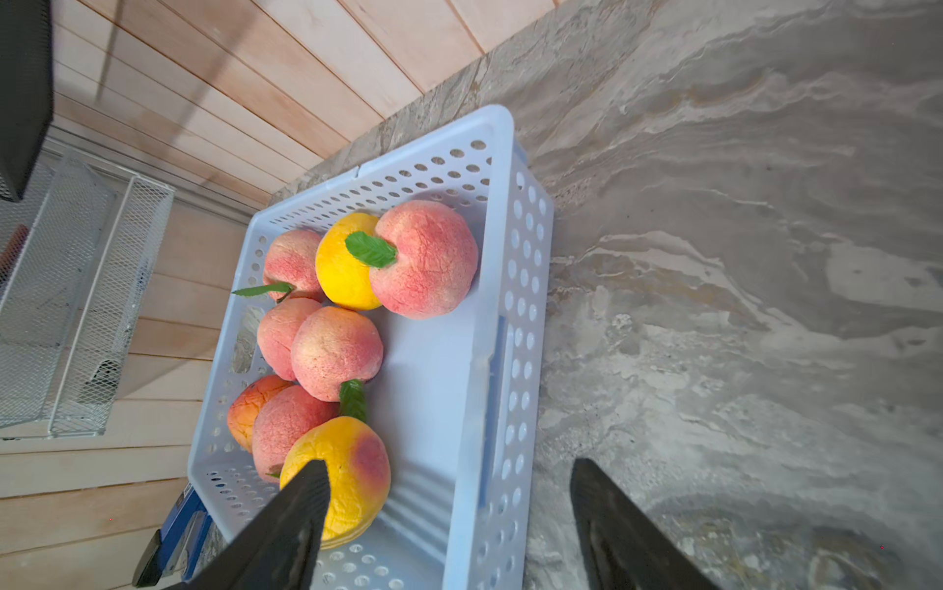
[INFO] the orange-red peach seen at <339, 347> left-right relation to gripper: Left
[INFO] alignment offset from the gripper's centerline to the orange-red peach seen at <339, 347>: 0.09 m to the left; 0.06 m down
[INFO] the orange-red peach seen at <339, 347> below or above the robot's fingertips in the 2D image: Above
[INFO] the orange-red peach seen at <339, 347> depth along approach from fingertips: 0.15 m
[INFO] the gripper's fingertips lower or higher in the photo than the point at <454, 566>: Higher
